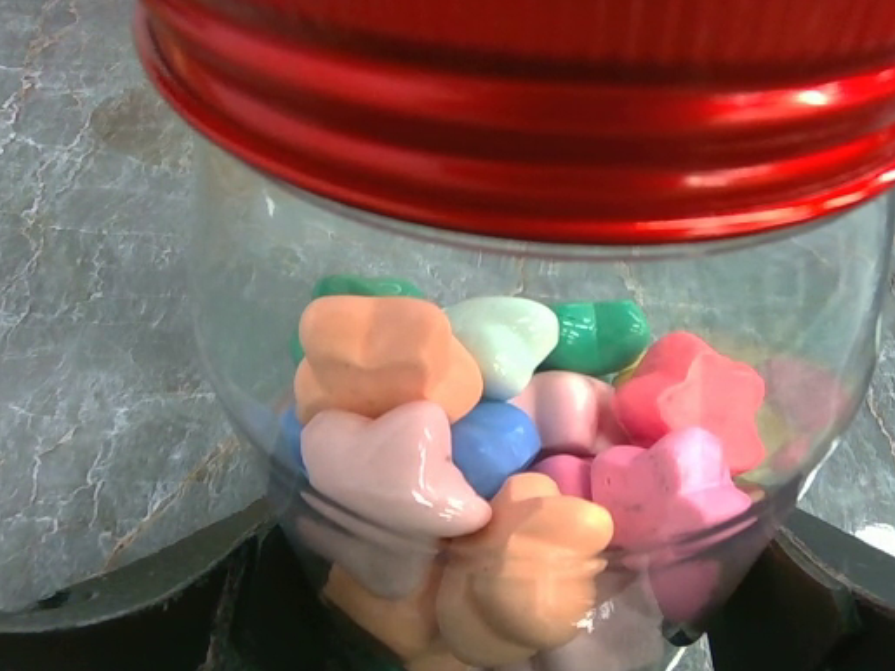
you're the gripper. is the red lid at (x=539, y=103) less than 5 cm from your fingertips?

No

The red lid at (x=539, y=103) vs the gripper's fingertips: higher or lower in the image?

Higher

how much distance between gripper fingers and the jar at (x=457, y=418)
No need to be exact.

About 0.07 m

